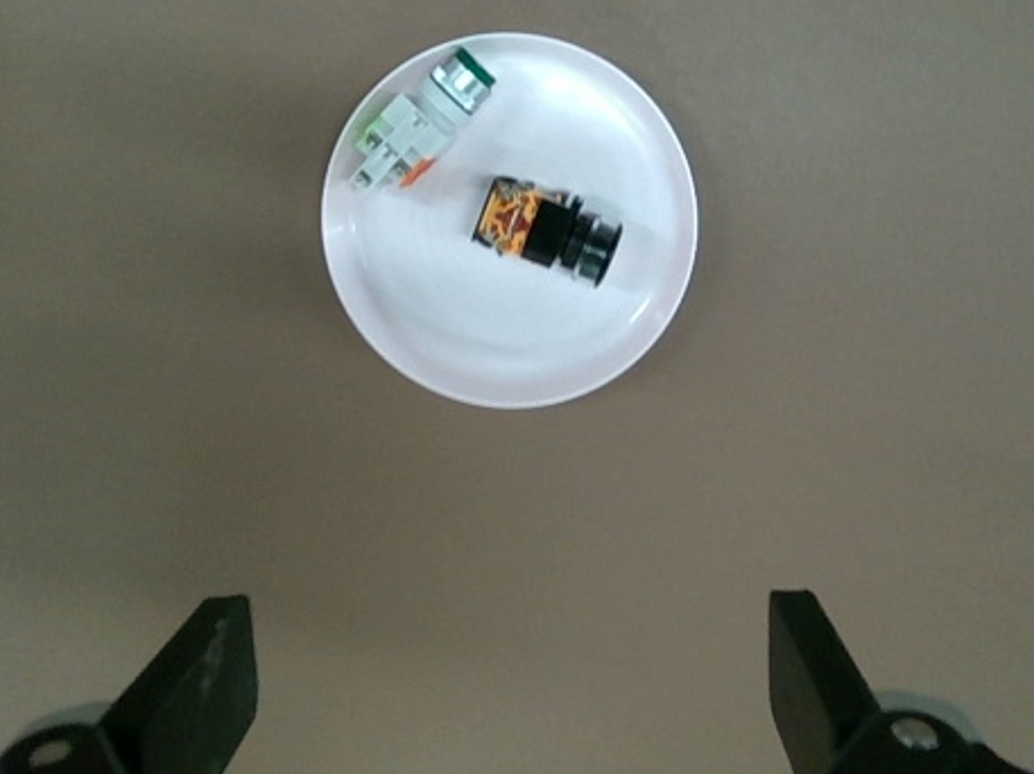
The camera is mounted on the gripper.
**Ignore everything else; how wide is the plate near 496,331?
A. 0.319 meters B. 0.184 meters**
B.

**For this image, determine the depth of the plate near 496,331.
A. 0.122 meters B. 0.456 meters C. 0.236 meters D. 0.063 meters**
B.

